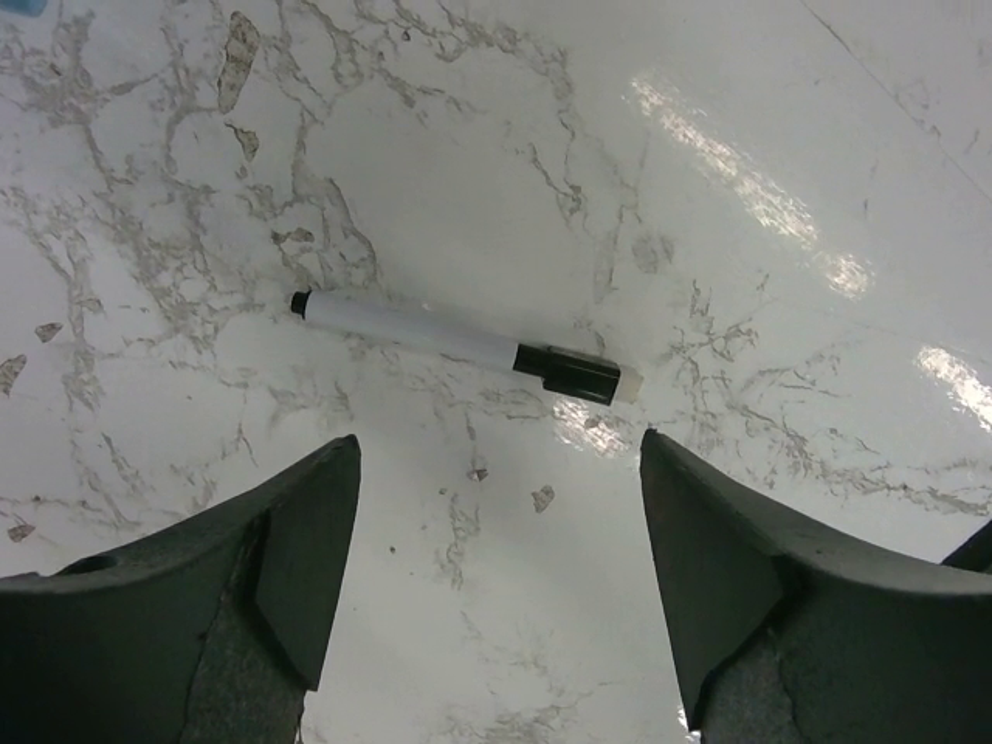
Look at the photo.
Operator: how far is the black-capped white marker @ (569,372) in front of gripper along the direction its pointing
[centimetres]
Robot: 4.1cm
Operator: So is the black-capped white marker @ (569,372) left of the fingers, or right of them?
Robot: right
